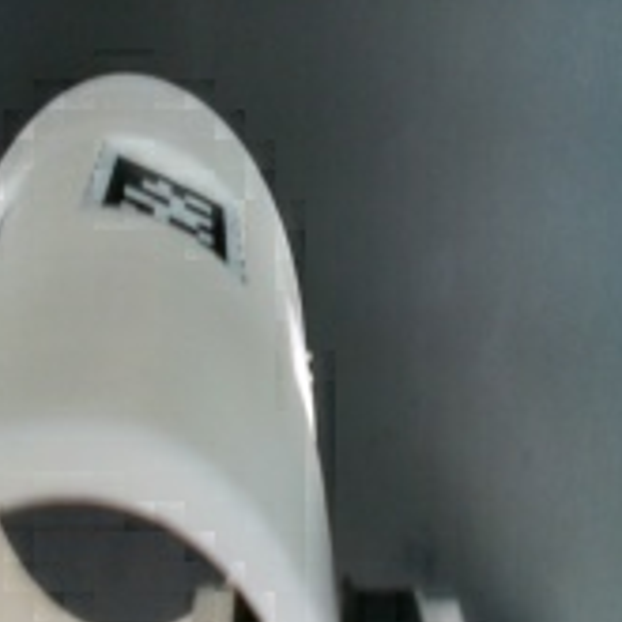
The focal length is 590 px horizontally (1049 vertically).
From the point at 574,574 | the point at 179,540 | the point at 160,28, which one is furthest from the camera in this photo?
the point at 574,574

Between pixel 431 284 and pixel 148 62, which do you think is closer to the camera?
pixel 148 62

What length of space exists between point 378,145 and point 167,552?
4.32 inches

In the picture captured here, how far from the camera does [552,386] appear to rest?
0.23 m

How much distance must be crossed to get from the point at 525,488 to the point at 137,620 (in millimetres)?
146

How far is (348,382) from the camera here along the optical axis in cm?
21.3

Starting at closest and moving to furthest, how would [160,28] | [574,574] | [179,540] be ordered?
1. [160,28]
2. [179,540]
3. [574,574]

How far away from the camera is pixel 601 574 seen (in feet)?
0.78

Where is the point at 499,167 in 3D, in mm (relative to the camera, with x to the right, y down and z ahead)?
(66, -28, 213)

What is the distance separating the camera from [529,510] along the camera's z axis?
23.1 cm

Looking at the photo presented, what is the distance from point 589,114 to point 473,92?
1.70 inches

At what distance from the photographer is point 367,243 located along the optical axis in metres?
0.21

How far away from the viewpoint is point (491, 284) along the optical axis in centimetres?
21.7

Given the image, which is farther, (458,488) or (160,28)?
(458,488)

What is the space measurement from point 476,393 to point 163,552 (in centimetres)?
11.8

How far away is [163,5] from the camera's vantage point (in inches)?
7.42

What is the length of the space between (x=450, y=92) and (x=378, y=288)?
45 mm

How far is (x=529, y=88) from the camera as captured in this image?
0.21 m

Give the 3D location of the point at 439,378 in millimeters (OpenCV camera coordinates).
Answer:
(46, 14, 219)

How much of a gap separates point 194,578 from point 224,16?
0.11 metres

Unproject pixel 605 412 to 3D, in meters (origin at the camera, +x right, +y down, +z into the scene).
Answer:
(0.110, 0.022, 0.230)

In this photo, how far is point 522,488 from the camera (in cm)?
22.9

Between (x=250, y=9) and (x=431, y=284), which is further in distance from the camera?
(x=431, y=284)
